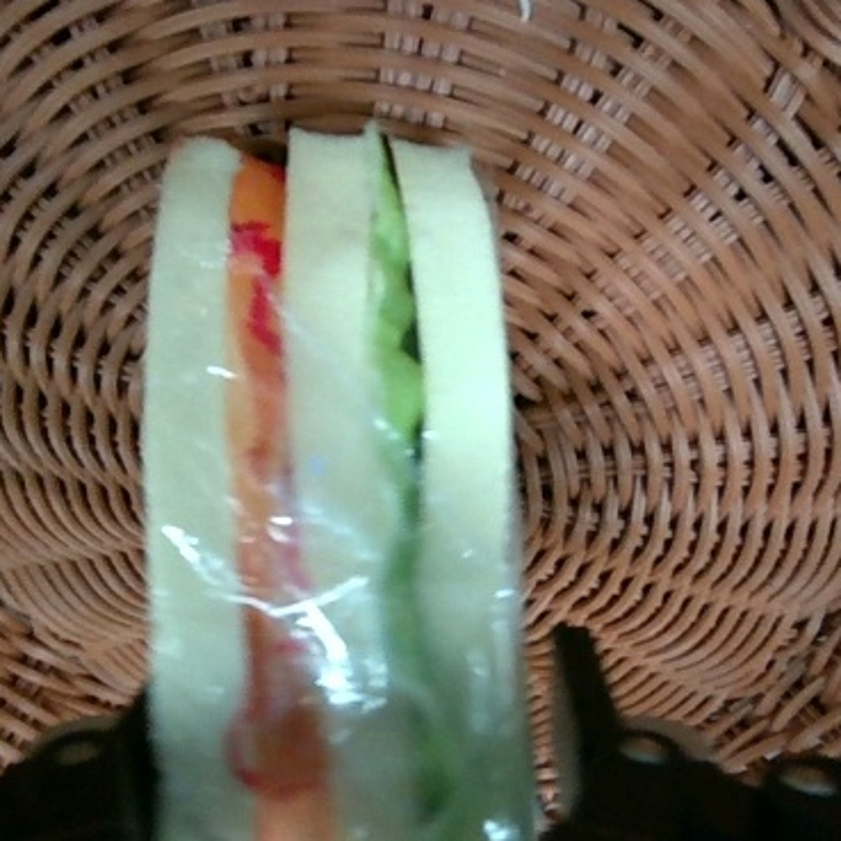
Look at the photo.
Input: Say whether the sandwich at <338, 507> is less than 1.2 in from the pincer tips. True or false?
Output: False
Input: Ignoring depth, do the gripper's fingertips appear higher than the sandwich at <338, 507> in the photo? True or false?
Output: False
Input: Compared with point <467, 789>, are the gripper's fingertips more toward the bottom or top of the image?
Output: Top
